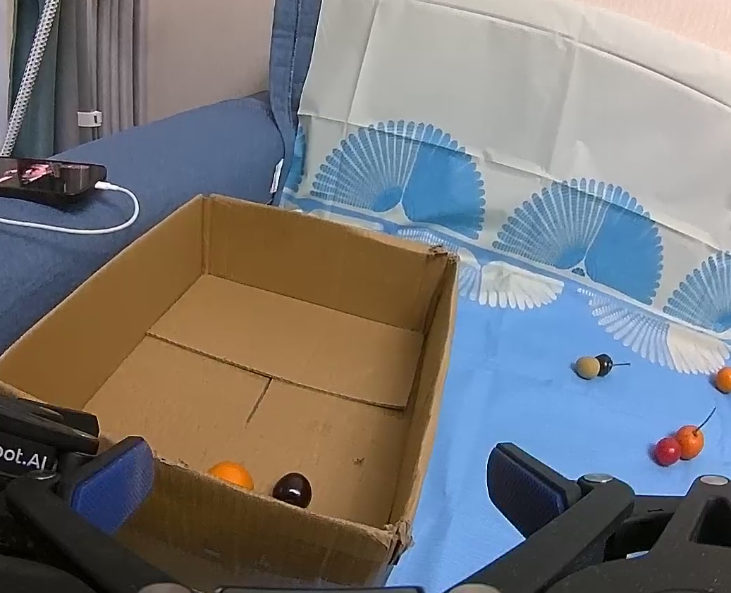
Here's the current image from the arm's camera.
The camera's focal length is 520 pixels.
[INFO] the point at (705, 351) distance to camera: 683 mm
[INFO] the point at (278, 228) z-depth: 556 mm
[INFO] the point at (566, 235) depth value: 761 mm
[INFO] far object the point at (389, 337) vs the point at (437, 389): the point at (389, 337)
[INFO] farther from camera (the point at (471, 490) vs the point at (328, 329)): the point at (328, 329)
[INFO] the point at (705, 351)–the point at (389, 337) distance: 513 mm
